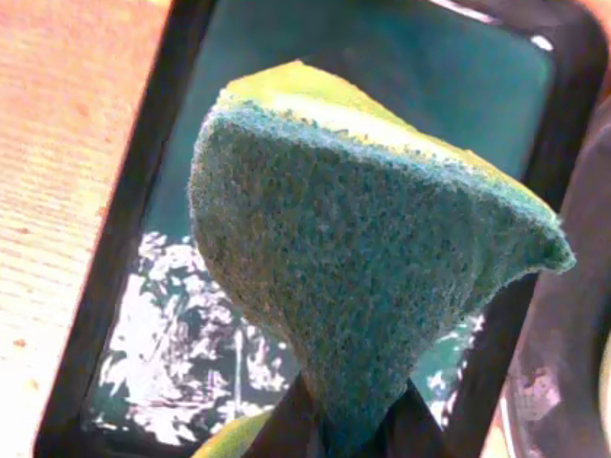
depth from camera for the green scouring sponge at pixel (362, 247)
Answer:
~6.7 cm.
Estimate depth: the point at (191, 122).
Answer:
~22.7 cm.
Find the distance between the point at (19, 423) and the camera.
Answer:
~23.7 cm.
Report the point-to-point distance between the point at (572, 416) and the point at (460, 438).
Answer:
~7.6 cm.
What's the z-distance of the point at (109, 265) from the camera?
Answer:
~21.0 cm.
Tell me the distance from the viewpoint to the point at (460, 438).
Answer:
~22.8 cm.
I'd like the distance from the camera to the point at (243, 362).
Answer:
~23.6 cm.
